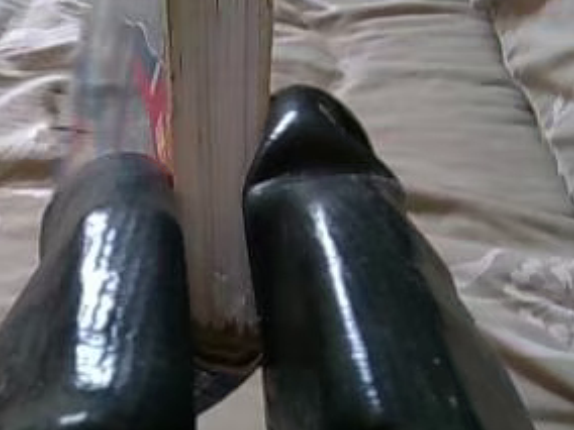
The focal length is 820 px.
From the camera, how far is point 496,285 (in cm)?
41.2

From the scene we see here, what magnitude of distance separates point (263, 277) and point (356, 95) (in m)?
0.479

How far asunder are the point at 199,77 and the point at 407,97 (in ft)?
1.557

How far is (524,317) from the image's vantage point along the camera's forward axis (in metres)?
0.397

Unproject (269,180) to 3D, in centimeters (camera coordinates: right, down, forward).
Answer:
(-0.2, -0.3, 7.8)

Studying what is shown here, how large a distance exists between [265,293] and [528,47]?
46.5 centimetres

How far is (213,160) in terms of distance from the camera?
0.258ft

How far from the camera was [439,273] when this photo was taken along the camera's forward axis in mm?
75

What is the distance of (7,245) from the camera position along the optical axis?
17.12 inches

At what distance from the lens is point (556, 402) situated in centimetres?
36.6

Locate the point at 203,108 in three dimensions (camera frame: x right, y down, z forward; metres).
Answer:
(-0.008, -0.010, 0.078)

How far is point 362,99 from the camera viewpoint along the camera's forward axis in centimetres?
54.1

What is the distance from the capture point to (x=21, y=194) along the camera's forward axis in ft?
1.518

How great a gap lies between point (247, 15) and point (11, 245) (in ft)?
1.280

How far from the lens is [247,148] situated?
0.079 m

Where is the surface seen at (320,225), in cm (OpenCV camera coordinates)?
(0.3, 0.1, 7.1)
